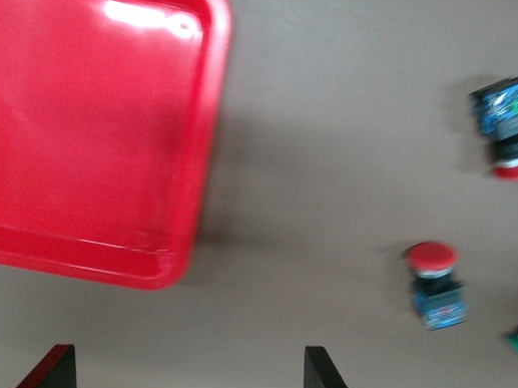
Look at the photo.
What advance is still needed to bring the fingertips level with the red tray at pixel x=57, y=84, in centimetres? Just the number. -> 17.8
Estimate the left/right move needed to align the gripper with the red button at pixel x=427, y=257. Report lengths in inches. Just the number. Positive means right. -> 8.3
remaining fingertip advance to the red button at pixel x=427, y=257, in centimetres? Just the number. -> 20.1
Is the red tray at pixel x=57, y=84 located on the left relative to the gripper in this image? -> yes
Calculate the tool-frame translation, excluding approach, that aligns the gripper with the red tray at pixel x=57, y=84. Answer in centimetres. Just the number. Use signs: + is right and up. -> -12.4, 15.1
